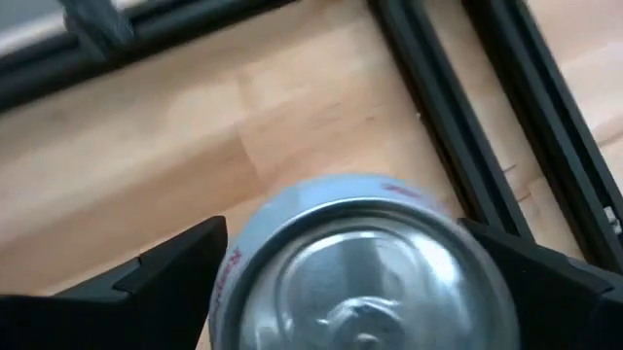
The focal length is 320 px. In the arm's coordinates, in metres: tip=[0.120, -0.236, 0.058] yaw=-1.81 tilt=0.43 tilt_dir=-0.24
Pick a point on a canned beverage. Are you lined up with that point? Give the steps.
Canned beverage: at (355, 271)
Going straight down, the gripper lands at: (348, 228)
Gap right in the image ≈ -0.002 m
Gap up in the image ≈ -0.006 m
Image right, in the arm's axes = (cos(yaw), sin(yaw)) = (cos(-1.81), sin(-1.81)) = (-0.237, -0.972)
Image up, in the arm's axes = (-sin(yaw), cos(yaw)) = (0.972, -0.237)
Move = gap right · image right + gap up · image up = -0.002 · (-0.237, -0.972) + (-0.006) · (0.972, -0.237) = (-0.005, 0.003) m
New position = tip + move = (0.120, -0.236) + (-0.005, 0.003) = (0.115, -0.233) m
Distance to move = √((-0.005)² + 0.003²) = 0.006 m
Lined up (within 0.02 m)? 0.006 < 0.02, so yes
